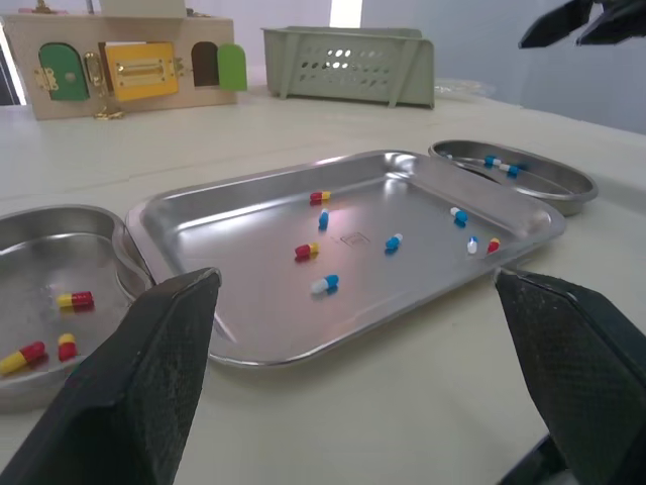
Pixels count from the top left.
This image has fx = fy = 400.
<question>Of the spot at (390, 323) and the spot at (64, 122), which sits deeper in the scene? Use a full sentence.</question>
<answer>Of the spot at (390, 323) and the spot at (64, 122), the camera is farther from the spot at (64, 122).</answer>
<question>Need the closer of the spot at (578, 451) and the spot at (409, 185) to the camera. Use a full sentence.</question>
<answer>Measured from the camera, the closer of the spot at (578, 451) and the spot at (409, 185) is the spot at (578, 451).</answer>
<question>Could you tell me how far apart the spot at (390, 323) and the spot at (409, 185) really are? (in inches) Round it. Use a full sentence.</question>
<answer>The estimated distance from the spot at (409, 185) to the spot at (390, 323) is 9 in.</answer>
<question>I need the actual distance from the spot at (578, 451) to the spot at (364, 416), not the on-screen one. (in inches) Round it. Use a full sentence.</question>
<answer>As the crow flies, the spot at (578, 451) to the spot at (364, 416) is 4 in.</answer>
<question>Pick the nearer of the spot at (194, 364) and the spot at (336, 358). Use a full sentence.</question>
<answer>Weighing the spot at (194, 364) against the spot at (336, 358) for camera distance, the nearer is the spot at (194, 364).</answer>
